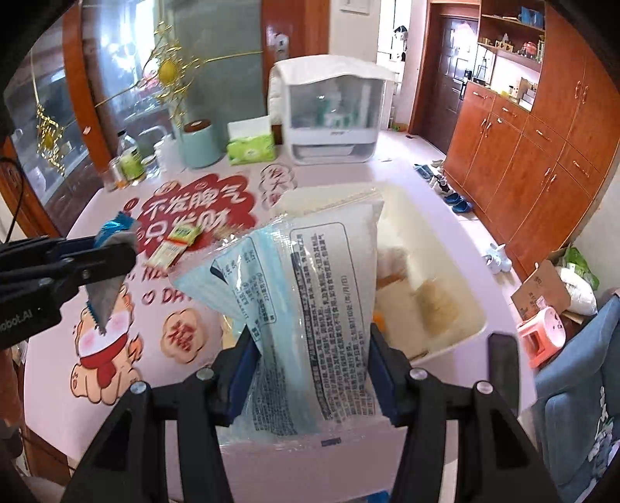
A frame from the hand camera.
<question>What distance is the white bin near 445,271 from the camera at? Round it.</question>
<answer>about 0.31 metres</answer>
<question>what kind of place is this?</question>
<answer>a room in a home</answer>
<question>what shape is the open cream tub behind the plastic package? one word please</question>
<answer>rectangular</answer>
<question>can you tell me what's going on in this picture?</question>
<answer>a black gripper is holding a clear plastic package with blue and white contents over a table, while another gripper on the left holds a small shiny packet.</answer>
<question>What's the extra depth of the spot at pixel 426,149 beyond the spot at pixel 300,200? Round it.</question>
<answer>about 1.98 metres</answer>
